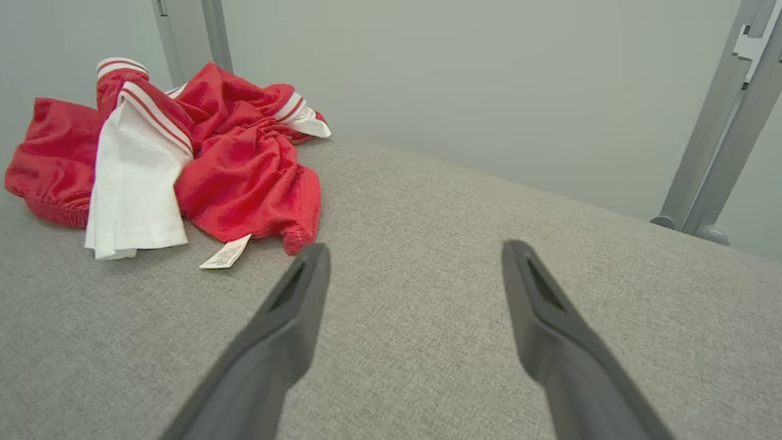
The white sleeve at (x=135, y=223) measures 5.5 cm across.
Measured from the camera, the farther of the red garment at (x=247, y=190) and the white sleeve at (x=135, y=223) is the red garment.
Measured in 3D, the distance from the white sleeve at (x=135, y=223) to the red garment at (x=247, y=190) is 8.0 cm.
